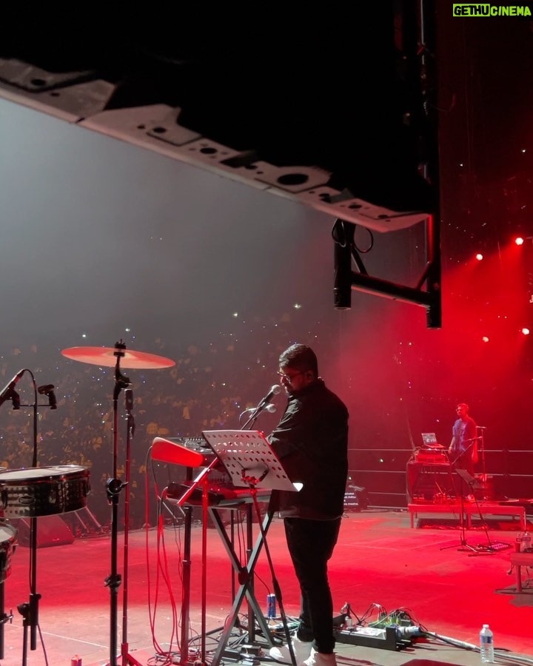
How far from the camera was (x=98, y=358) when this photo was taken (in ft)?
13.8

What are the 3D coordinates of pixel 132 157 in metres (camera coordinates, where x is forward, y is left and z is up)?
(16.81, 3.41, 4.47)

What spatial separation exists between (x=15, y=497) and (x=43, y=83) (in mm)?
2364

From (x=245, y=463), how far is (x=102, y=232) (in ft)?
47.8

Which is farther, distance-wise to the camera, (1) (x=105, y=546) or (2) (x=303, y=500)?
(1) (x=105, y=546)

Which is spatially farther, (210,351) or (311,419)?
(210,351)

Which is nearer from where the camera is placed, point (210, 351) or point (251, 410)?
point (251, 410)

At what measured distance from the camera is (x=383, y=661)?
4027 mm

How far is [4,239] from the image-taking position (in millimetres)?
17344

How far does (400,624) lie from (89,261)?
14.2 meters

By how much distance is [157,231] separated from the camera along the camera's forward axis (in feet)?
54.3

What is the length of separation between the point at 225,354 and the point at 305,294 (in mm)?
2189

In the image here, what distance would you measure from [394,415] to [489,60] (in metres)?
6.93

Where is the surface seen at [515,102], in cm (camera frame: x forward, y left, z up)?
(1100, -416, 385)

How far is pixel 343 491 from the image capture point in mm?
3740

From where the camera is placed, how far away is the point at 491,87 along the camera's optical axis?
1073 centimetres

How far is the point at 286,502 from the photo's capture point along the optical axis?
148 inches

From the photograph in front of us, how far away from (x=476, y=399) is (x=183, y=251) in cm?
770

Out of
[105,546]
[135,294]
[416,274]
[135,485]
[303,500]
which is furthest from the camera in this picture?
[135,294]

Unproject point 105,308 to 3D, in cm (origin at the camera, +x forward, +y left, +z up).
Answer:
(1670, 408, 61)

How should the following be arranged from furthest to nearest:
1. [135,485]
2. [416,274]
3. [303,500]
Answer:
[416,274] > [135,485] > [303,500]

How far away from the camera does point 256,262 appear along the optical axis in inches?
602

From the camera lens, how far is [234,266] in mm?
15547
